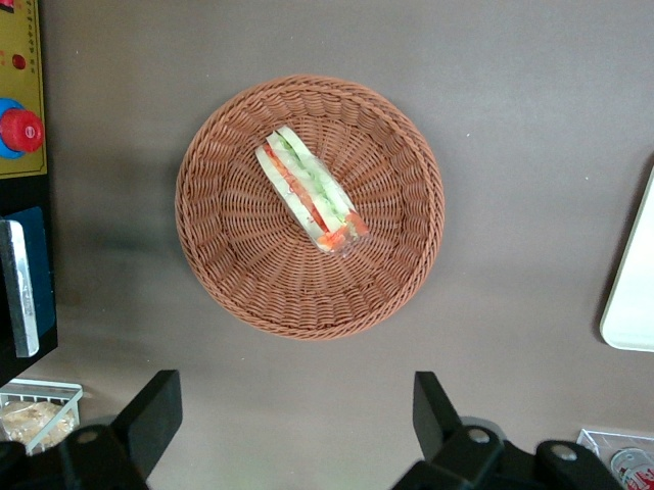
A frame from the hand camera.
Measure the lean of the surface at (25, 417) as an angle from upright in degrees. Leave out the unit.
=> 56
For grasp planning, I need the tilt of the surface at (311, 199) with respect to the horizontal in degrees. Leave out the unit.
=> 40
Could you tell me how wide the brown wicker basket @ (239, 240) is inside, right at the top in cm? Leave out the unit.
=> 27
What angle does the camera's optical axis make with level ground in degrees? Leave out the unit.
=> 73
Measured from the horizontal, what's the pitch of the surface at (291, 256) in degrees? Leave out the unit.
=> 2
